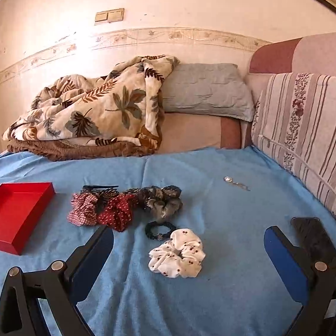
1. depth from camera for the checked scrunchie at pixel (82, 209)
34.8 cm
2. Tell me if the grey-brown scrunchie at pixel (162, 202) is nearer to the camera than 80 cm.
Yes
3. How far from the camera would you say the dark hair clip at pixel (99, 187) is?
41.3 cm
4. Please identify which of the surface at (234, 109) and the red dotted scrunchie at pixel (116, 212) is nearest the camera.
The red dotted scrunchie at pixel (116, 212)
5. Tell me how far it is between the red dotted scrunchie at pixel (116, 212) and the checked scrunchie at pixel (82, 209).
8.1 cm
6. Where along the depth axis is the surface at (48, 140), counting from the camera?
65.9 cm
